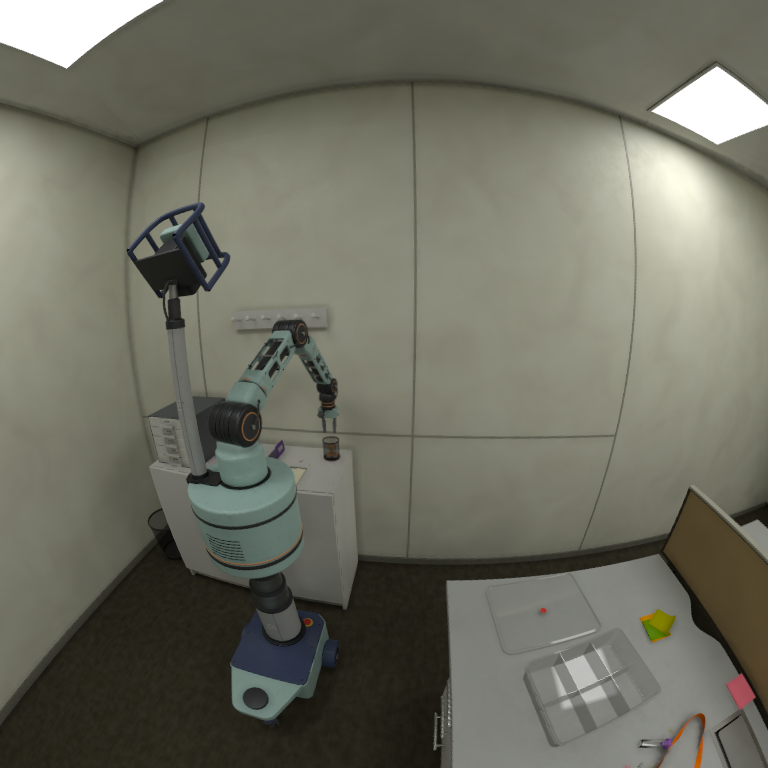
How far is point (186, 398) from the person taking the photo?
2.682 feet

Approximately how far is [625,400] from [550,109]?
1.584 meters

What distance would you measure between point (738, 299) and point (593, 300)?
4.191 ft

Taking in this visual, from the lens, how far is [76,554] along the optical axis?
3.515ft

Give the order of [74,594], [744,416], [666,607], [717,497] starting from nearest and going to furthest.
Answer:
[666,607] → [74,594] → [744,416] → [717,497]

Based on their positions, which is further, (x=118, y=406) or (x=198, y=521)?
(x=118, y=406)

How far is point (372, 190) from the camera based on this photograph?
1331mm

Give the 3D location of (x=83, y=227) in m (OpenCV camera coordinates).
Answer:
(-1.644, -0.856, 1.122)

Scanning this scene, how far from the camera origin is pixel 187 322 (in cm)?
158.4

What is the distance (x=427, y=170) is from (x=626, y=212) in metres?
1.044

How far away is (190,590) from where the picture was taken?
4.757 feet

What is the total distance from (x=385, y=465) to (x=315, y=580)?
701mm

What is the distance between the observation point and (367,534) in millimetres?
1812

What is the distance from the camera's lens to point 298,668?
3.029 ft

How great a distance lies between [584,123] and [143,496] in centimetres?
344.4

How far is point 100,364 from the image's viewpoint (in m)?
1.407

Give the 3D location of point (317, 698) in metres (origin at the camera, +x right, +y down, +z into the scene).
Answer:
(-0.287, 1.357, 0.943)

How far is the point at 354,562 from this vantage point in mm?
1738

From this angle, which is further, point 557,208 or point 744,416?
point 744,416

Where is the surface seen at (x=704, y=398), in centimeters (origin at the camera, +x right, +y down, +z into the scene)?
(201.7, 9.1, 137.8)

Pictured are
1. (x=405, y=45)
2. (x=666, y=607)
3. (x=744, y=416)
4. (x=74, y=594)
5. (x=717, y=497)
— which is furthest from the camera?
(x=717, y=497)

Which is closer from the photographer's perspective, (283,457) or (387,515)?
(283,457)

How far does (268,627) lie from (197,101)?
98.20 inches
